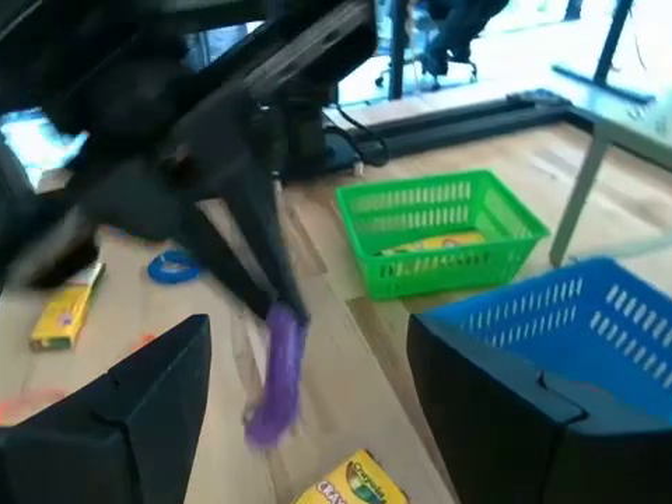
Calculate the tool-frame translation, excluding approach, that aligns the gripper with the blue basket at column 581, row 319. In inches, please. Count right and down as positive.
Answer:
8.6, 4.4
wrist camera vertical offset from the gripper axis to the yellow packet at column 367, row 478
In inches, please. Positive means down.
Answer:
6.3
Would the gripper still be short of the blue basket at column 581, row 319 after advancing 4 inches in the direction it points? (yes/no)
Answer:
Yes.
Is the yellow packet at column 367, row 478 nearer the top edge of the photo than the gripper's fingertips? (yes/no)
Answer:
No.
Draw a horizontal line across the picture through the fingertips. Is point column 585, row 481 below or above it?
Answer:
Below.
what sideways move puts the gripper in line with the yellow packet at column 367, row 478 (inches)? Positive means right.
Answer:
1.7
